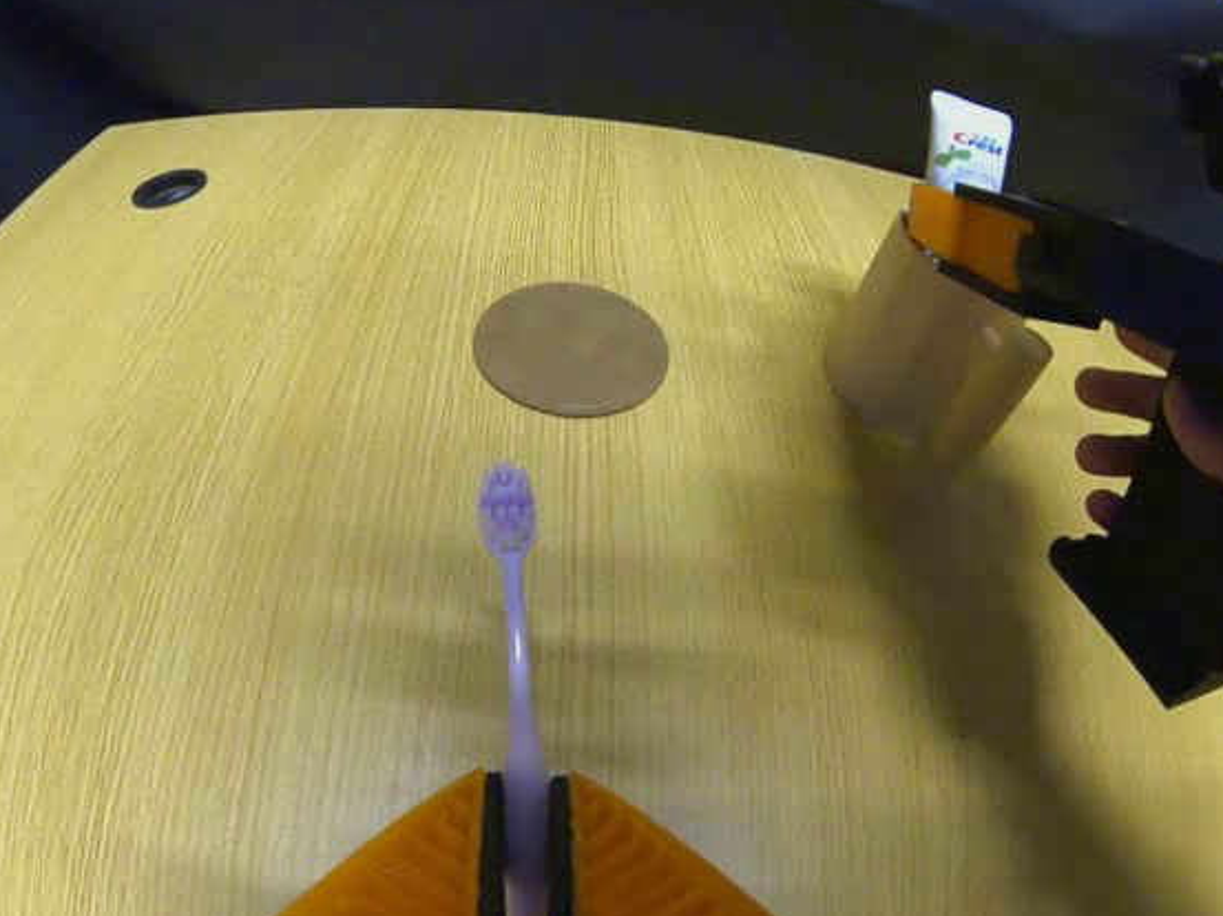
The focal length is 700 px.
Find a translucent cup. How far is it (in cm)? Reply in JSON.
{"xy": [925, 355], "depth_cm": 26.1}
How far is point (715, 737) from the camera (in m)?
0.209
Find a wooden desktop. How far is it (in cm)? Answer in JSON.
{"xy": [58, 576], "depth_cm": 21.2}
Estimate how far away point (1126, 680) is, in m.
0.231
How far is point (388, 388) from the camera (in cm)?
28.1
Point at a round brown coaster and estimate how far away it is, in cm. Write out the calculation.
Position in the image: (571, 348)
Endpoints: (472, 349), (669, 349)
Size in pixels = 669 - 472 = 197 px
Real size: about 9.0 cm
Depth = focal length * real size / size in pixels = 700 * 9.0 / 197 = 32.0 cm
